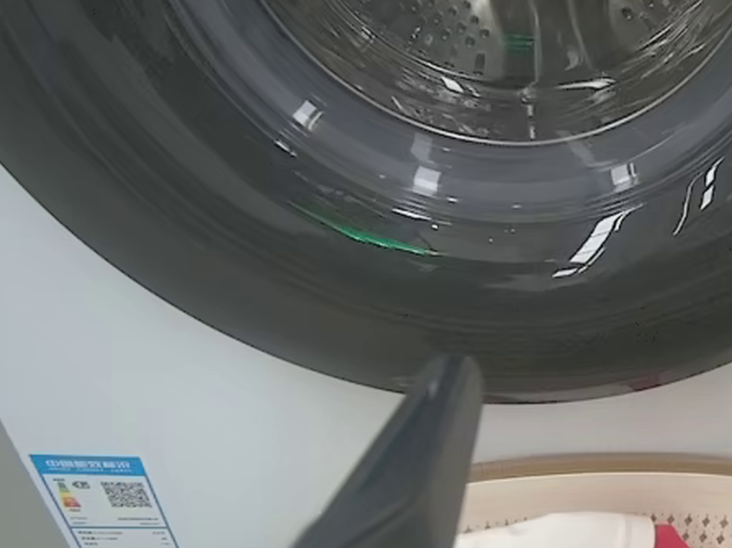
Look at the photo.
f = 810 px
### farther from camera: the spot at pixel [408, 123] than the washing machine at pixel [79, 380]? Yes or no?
No

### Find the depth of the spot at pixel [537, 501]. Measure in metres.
0.511 metres

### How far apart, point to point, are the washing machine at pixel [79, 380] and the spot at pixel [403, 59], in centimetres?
26.0 centimetres

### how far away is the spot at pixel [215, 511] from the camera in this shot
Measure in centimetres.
58.3 centimetres

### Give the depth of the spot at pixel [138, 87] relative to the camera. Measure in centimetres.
38.9 centimetres

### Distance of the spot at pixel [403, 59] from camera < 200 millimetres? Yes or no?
No

